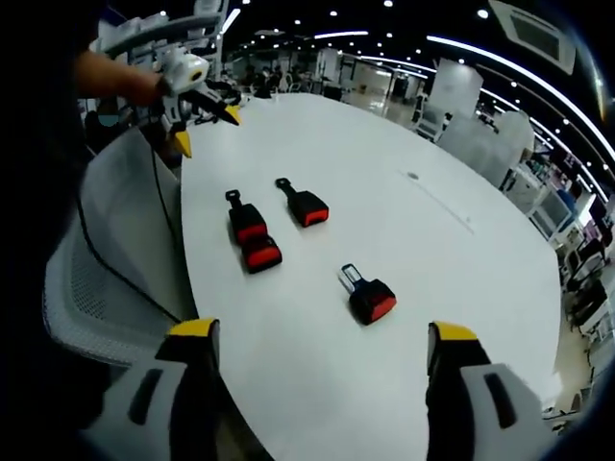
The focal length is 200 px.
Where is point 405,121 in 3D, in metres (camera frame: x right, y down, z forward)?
(2.146, -2.649, 3.879)

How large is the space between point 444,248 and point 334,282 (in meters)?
0.247

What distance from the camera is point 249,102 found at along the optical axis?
1151 millimetres

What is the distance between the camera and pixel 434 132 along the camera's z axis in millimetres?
2286

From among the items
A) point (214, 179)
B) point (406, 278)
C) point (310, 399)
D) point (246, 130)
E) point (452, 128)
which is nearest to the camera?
point (310, 399)

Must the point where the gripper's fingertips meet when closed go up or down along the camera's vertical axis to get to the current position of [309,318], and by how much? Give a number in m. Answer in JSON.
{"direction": "down", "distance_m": 0.041}

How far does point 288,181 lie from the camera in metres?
0.429

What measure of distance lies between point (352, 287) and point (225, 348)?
0.184 meters

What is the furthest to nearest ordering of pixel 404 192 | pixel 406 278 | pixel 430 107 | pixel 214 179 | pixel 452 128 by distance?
pixel 430 107
pixel 452 128
pixel 404 192
pixel 214 179
pixel 406 278

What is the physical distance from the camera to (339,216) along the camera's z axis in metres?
0.372

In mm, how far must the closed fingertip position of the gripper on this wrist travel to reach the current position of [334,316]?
124

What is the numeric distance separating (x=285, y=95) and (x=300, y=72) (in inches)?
156.87

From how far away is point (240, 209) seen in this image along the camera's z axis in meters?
0.316

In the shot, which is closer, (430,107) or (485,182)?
(485,182)

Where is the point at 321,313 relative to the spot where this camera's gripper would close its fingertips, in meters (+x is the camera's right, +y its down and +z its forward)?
(0.005, 0.037, 0.116)

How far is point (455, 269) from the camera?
1.025 feet

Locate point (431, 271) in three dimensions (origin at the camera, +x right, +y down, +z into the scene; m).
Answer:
(0.203, 0.064, 0.305)

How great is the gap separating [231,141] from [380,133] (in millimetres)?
654

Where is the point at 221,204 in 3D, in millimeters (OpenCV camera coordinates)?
(-181, -59, 364)

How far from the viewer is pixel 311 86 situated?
13.921 ft

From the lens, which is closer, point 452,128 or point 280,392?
point 280,392

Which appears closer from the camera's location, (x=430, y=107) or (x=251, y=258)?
(x=251, y=258)

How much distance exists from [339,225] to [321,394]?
26.8cm

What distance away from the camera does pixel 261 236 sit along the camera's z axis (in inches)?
11.42

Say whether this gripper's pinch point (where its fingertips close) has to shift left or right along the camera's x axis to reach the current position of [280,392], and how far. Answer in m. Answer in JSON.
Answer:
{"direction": "left", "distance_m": 0.041}

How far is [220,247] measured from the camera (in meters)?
0.293

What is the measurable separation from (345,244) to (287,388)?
9.04 inches
